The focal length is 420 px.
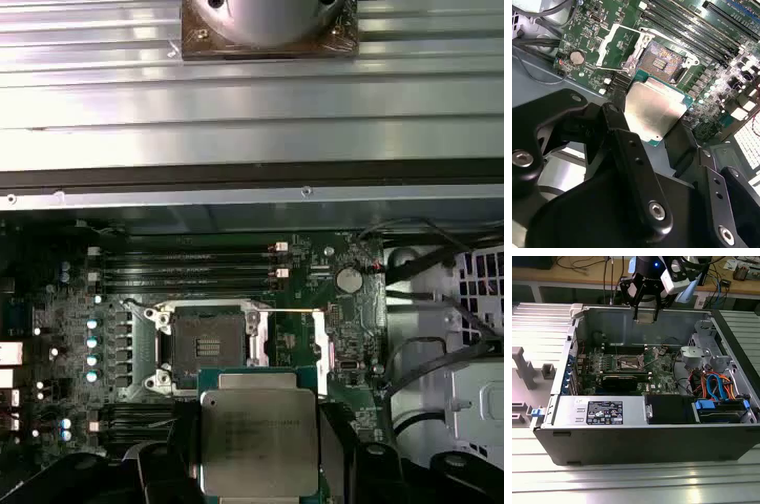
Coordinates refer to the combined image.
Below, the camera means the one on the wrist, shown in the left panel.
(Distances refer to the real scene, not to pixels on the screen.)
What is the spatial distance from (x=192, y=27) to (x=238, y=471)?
0.365 meters

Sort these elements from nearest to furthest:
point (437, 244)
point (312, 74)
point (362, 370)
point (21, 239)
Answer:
point (21, 239), point (362, 370), point (437, 244), point (312, 74)

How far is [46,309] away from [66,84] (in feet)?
0.680

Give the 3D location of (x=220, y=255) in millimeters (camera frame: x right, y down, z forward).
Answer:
(-26, 3, 336)

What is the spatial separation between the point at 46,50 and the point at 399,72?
0.326 metres

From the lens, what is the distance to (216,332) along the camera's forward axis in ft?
1.079

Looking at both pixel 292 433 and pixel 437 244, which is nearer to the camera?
pixel 292 433

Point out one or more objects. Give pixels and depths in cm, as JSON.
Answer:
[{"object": "cpu cover", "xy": [320, 352], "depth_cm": 33.0}]

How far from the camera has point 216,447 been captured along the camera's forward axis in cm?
15.0

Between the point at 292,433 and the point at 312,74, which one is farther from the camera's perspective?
the point at 312,74

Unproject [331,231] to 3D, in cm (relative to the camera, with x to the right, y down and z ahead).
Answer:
(6.4, -1.7, 34.1)

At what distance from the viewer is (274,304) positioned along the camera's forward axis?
335mm

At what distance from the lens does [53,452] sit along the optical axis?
0.318 meters

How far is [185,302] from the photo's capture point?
13.07 inches

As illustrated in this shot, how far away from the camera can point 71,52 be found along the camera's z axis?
14.96 inches

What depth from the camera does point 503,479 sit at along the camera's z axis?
8.9 centimetres

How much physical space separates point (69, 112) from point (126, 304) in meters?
0.188

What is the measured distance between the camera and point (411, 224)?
0.326 m
